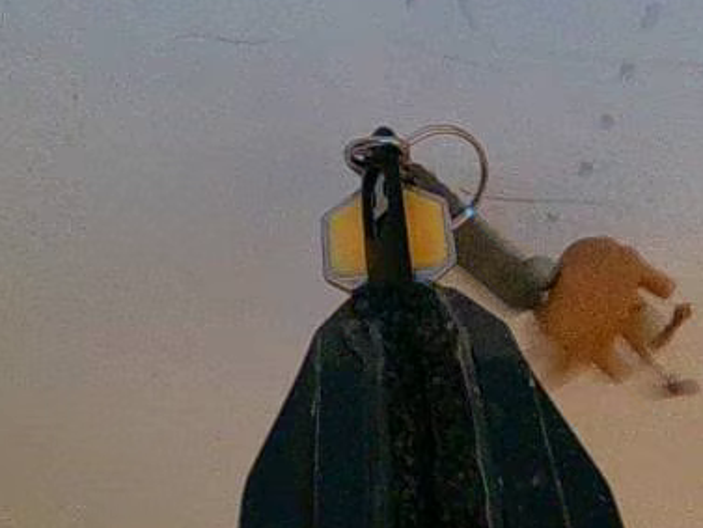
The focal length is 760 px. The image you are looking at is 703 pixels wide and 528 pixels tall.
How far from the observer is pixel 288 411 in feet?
0.265

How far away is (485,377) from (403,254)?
0.026 metres

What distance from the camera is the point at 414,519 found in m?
0.069

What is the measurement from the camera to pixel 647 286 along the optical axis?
5.89 inches

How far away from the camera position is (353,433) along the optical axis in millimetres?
75

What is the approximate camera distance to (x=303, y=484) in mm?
72

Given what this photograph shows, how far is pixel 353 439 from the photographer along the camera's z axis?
75 millimetres

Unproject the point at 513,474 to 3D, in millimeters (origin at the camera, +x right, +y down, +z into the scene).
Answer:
(15, 20, 72)

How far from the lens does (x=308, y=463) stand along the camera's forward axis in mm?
74

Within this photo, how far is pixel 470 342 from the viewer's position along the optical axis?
0.285 feet

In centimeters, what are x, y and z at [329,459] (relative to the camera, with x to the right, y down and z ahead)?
(-0.2, 1.9, 7.3)

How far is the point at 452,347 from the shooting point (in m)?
0.086

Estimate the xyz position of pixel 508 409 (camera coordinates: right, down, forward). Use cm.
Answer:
(1.6, 1.5, 7.8)
